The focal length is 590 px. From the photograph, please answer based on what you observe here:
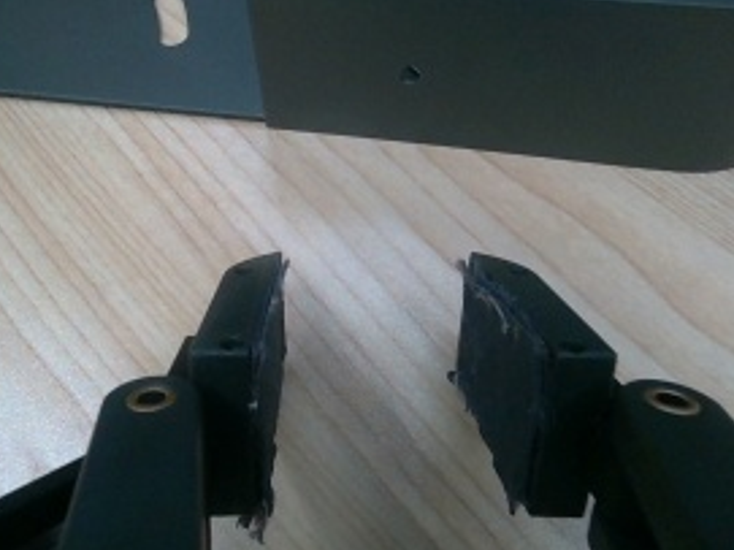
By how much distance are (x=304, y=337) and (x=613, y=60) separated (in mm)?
78

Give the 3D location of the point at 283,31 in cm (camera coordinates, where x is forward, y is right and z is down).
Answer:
(11.5, -1.7, -4.8)

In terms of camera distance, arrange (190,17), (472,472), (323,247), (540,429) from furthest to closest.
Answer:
1. (190,17)
2. (323,247)
3. (472,472)
4. (540,429)

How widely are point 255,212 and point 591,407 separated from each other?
82 millimetres

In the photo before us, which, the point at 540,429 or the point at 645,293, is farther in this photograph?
the point at 645,293

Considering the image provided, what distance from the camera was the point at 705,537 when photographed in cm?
5.2

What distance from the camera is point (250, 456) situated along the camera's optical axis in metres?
0.064

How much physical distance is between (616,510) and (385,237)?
0.236ft

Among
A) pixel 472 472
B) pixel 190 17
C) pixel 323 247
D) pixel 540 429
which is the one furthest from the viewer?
pixel 190 17

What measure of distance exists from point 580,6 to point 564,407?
7.2 cm

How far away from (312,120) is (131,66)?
5.3cm

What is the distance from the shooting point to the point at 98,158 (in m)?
0.136

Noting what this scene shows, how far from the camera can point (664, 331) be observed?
0.118m

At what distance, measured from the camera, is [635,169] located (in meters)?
0.138

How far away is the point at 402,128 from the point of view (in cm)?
13.6

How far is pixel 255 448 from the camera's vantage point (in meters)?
0.064

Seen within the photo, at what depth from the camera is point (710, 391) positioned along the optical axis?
0.113 m

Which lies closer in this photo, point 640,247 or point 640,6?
point 640,6

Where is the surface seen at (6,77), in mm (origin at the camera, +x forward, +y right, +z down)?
(146, -94, -52)

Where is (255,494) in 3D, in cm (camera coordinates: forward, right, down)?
(6.7, -1.3, 2.5)

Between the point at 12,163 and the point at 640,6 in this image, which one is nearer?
the point at 640,6

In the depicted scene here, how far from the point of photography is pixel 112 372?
0.361 feet

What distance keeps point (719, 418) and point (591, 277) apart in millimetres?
62
